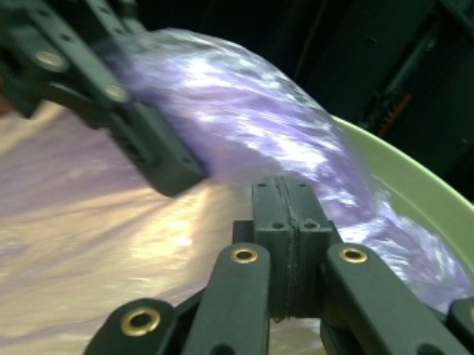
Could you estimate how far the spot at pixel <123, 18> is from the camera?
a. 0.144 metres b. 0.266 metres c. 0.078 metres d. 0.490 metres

a

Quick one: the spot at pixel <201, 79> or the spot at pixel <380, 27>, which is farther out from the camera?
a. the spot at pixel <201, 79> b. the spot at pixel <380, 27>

b

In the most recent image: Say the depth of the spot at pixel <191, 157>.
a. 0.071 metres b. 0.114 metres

b

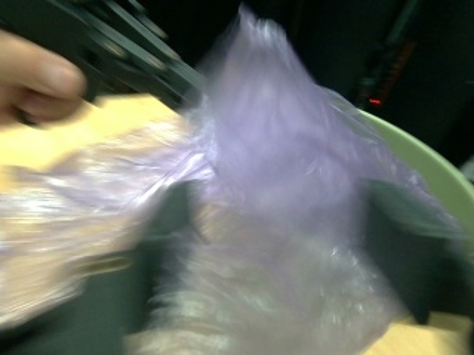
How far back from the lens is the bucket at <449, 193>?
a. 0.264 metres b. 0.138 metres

a

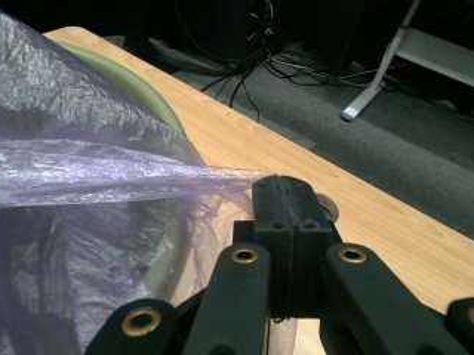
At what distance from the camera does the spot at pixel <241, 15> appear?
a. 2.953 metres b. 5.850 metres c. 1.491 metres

c

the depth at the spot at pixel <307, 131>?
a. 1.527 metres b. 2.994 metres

a

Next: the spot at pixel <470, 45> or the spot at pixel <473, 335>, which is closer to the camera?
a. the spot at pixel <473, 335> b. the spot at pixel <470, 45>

a

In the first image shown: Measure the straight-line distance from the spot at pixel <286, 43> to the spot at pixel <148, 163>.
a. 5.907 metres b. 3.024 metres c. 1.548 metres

c

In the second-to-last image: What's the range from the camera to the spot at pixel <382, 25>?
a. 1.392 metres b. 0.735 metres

a

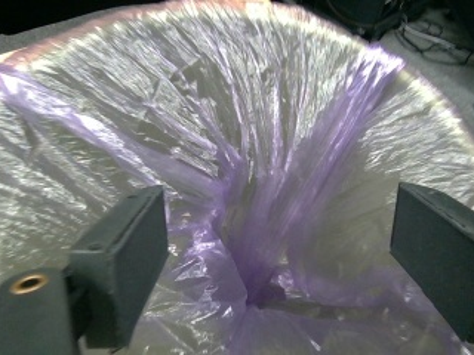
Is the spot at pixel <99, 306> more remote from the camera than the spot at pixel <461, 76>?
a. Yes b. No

b

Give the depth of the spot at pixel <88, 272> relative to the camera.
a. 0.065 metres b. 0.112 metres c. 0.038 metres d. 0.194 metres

a

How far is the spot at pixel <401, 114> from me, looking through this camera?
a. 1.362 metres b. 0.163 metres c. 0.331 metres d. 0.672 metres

b

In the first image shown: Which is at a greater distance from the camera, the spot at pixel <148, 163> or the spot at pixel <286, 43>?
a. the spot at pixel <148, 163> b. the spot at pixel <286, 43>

b

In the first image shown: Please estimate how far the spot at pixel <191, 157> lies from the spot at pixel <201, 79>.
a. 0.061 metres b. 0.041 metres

b

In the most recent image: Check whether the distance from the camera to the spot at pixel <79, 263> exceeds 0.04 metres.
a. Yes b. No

a

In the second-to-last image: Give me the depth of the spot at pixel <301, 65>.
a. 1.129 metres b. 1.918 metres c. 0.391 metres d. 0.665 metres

b

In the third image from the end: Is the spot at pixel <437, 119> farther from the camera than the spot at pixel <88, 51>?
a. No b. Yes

b

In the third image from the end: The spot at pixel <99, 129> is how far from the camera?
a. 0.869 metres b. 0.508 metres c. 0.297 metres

b

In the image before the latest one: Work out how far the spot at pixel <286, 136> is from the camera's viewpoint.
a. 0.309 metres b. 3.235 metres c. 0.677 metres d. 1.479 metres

d

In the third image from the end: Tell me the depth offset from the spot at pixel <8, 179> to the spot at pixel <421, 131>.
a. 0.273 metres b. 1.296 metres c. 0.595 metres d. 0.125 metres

b

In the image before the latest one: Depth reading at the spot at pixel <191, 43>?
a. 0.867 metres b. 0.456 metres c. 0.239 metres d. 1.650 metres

d

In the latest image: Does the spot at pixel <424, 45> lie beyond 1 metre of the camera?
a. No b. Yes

b

